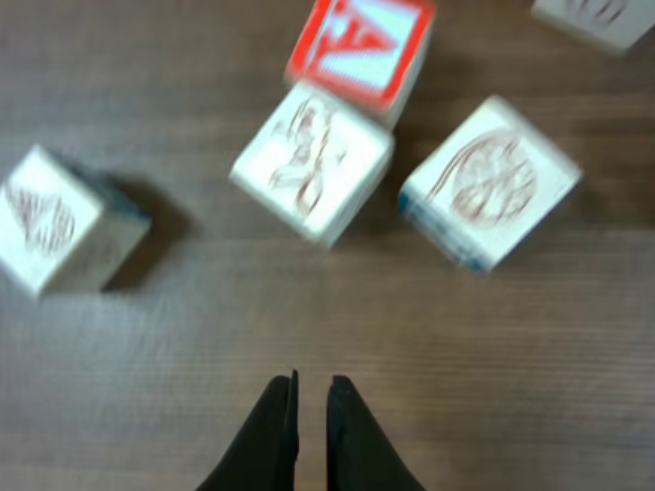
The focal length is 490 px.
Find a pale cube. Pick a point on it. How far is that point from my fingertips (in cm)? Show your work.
Where the fingertips would meet: at (309, 399), depth: about 9.5 cm
Pale cube: at (62, 228), depth: about 12.8 cm
Forward = object depth - fingertip depth = 12.8 - 9.5 = 3.3 cm
Right of the fingertips: about -6.6 cm
Down from the fingertips: about -3.3 cm
Distance = sqrt(forward^2 + right^2 + down^2) = sqrt(3.3^2 + (-6.6)^2 + (-3.3)^2) = 8.1 cm
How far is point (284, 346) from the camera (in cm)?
14.5
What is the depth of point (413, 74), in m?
0.133
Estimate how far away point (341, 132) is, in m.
0.121
